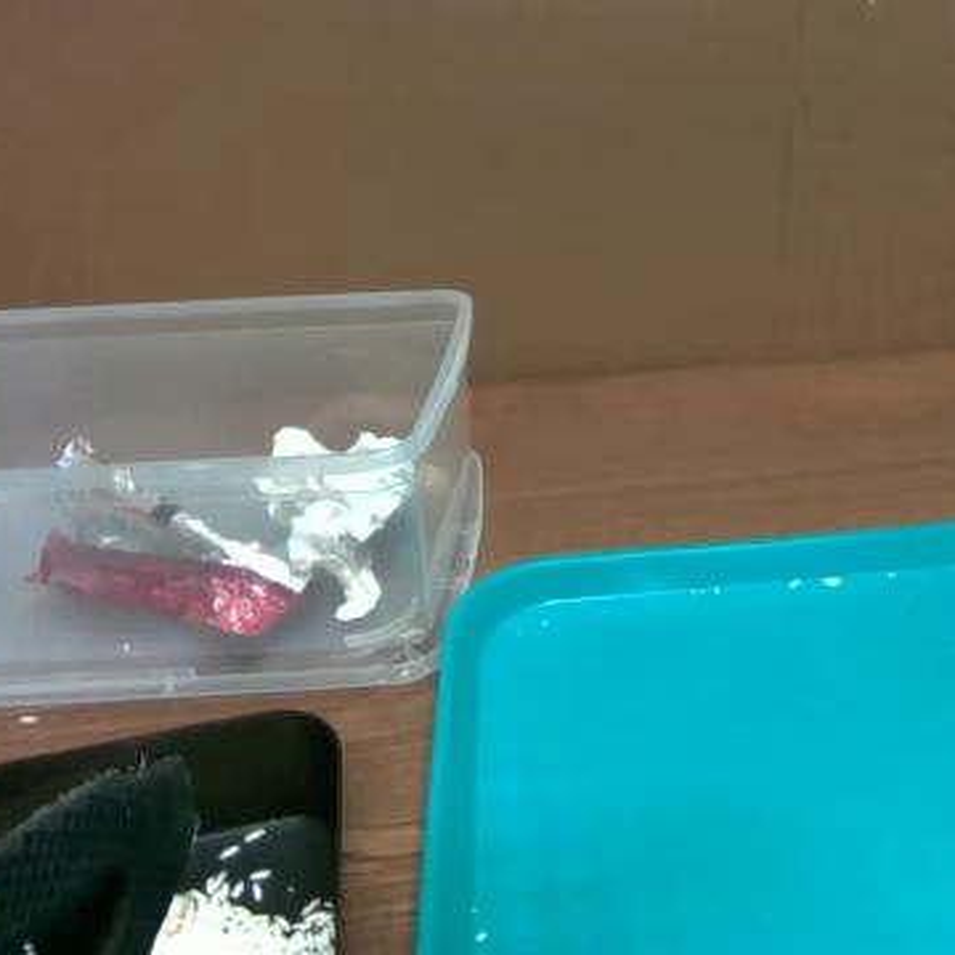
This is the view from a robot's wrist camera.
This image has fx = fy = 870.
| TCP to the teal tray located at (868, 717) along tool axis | 182 millimeters. |
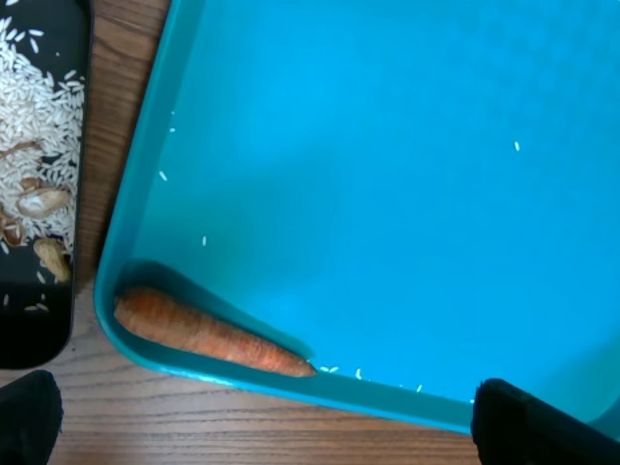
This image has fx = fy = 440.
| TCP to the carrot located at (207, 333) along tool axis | 121 millimeters. |
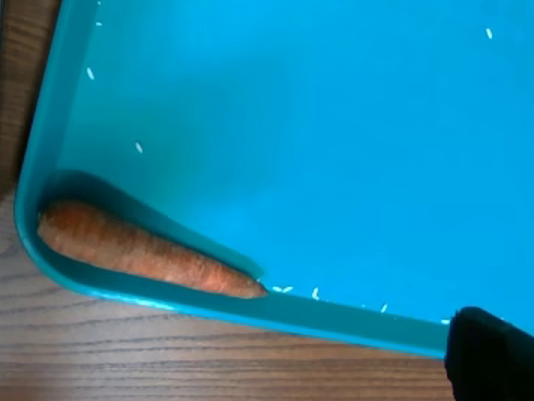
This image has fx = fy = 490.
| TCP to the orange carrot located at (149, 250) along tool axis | 124 millimeters. |
